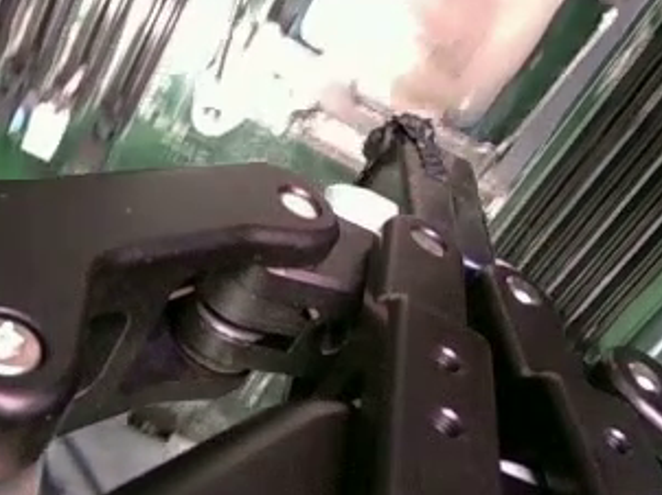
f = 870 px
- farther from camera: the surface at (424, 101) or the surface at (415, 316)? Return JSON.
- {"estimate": "surface at (424, 101)"}
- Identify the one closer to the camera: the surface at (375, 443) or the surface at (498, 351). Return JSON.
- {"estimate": "surface at (375, 443)"}
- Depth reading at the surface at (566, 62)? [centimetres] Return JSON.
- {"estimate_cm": 18.3}
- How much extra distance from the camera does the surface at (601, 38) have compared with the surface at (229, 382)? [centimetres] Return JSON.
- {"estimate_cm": 6.6}
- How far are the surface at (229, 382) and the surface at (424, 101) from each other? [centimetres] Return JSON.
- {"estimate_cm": 9.2}
